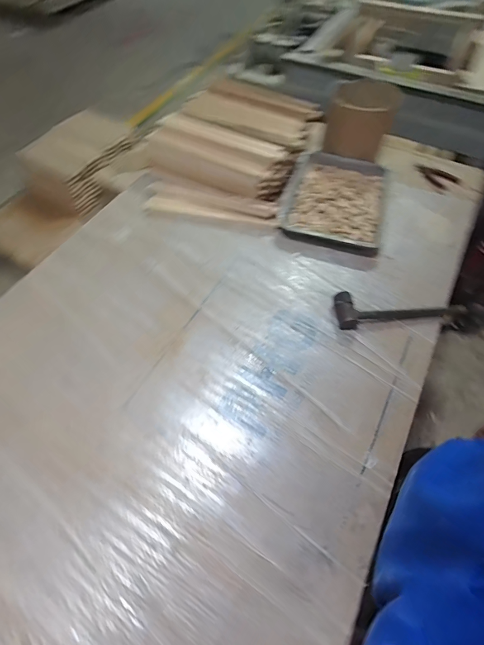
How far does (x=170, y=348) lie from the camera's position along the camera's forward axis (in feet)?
2.646

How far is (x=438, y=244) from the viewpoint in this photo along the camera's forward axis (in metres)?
1.003

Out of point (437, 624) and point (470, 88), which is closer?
point (437, 624)

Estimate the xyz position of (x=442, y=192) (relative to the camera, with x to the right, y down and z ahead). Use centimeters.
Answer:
(64.8, -42.1, 109.6)

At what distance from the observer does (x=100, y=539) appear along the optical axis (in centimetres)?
59.5

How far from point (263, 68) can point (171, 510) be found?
1.812 m

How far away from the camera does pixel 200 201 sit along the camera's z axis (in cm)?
101.0

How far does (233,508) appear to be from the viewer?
624 millimetres

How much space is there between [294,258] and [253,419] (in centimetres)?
45.6

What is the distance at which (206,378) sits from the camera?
0.762 m

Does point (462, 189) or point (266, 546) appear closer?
point (266, 546)

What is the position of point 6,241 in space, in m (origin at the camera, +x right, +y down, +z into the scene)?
(-1.228, -0.424, 1.767)

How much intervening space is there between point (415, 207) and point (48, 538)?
4.054 feet

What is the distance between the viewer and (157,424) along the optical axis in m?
0.704

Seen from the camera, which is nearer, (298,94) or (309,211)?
(309,211)

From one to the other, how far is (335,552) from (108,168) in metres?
2.096

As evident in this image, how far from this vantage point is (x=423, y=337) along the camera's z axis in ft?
2.709

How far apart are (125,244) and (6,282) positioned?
1244 millimetres

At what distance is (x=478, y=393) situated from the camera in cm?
160.4

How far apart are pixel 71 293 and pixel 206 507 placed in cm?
60.9

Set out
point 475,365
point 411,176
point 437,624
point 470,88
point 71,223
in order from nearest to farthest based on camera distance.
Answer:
point 437,624 → point 411,176 → point 470,88 → point 475,365 → point 71,223

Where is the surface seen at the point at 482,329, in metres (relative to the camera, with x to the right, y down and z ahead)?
(1.193, 0.035, 1.677)

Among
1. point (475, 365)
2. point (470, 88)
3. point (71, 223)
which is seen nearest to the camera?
point (470, 88)
